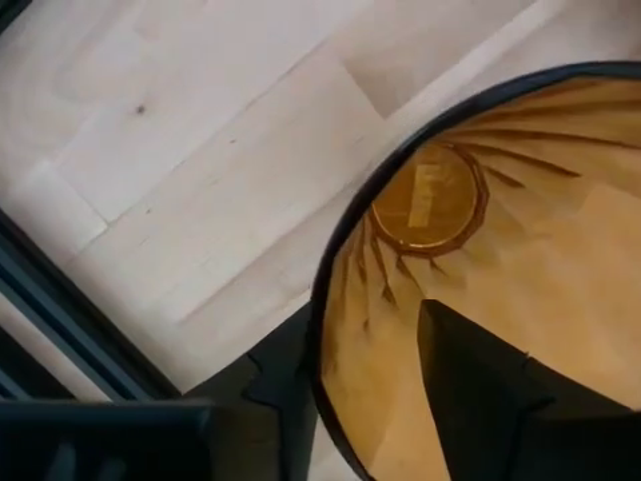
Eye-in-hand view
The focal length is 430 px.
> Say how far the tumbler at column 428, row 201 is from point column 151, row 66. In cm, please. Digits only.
15.1
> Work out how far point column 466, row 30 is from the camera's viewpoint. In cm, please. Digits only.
19.9
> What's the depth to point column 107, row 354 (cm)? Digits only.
24.4
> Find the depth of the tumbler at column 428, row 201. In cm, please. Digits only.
21.5
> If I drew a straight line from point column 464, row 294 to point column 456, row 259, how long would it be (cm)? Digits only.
1.9
